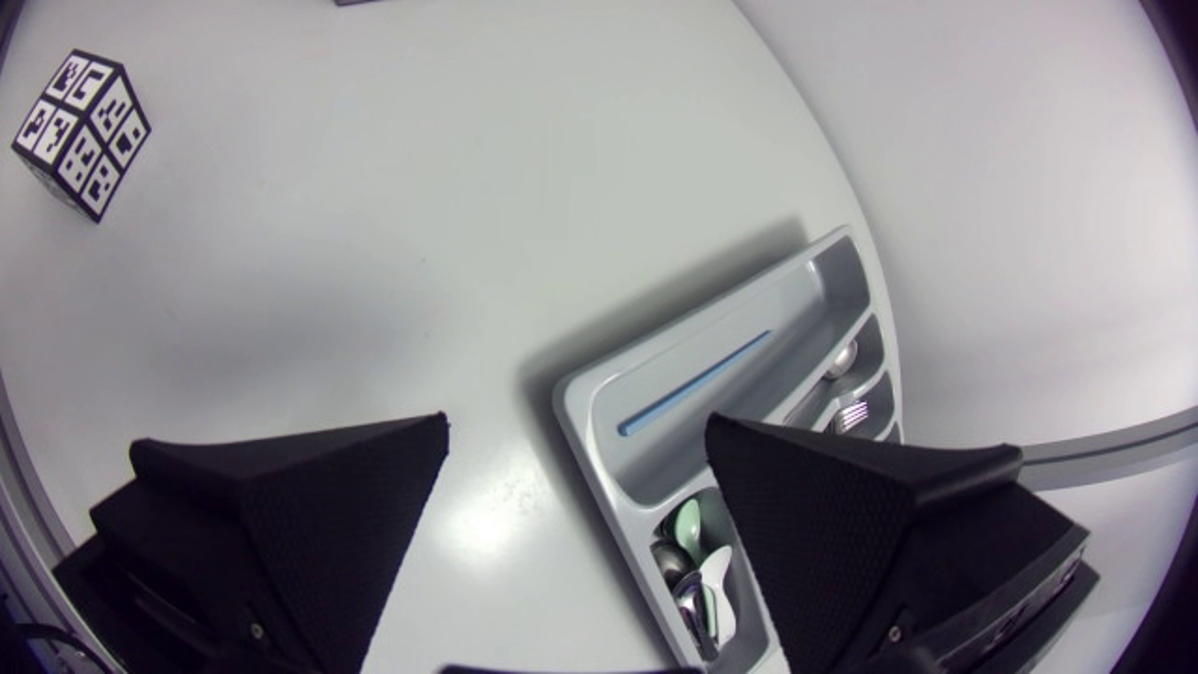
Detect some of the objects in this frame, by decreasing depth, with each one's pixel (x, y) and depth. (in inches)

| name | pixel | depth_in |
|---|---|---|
| metal fork | [854, 414] | 14.9 |
| metal spoon | [843, 362] | 14.8 |
| gray cutlery tray | [796, 343] | 13.7 |
| metal spoon | [672, 562] | 9.3 |
| green spoon | [686, 527] | 9.2 |
| metal spoon | [687, 596] | 8.9 |

